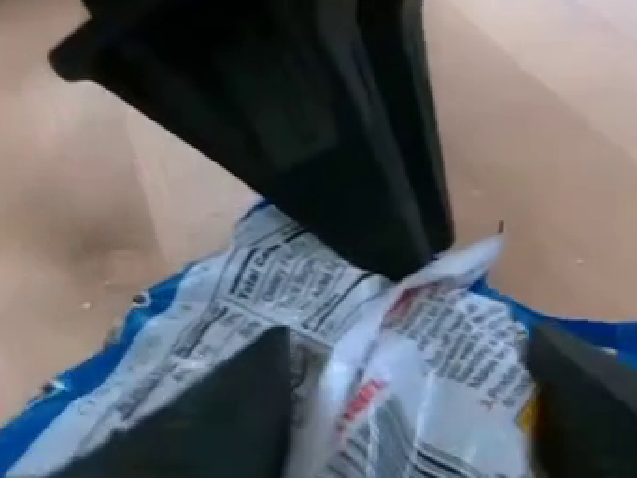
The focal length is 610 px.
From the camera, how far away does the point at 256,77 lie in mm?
108

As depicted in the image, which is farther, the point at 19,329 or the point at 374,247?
the point at 19,329

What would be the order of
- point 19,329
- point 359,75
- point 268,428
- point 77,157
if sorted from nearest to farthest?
point 268,428 → point 359,75 → point 19,329 → point 77,157

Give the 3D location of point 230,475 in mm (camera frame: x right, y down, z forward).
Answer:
(-10, 27, 68)

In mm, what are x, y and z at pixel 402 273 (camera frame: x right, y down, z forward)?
(17, 7, 120)

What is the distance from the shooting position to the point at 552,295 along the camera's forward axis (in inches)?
5.57

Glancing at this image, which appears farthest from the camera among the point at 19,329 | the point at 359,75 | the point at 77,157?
the point at 77,157

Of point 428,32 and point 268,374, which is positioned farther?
point 428,32

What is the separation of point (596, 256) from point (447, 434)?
0.081 meters

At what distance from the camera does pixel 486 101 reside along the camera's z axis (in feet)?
0.638

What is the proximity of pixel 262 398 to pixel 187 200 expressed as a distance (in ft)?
0.330

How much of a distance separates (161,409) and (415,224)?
6.5cm

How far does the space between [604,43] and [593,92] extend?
0.106 feet

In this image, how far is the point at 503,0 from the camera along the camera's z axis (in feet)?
0.785

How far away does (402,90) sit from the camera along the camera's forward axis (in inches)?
5.27

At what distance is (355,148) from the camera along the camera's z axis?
115 millimetres

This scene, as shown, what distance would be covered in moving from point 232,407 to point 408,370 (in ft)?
0.111

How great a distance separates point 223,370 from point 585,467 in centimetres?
5.2

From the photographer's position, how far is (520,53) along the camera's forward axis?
21.3 cm

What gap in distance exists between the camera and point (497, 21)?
0.228 metres

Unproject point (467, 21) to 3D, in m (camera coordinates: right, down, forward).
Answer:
(0.057, -0.083, 0.229)

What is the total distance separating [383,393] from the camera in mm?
93

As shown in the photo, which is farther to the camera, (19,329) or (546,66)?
(546,66)
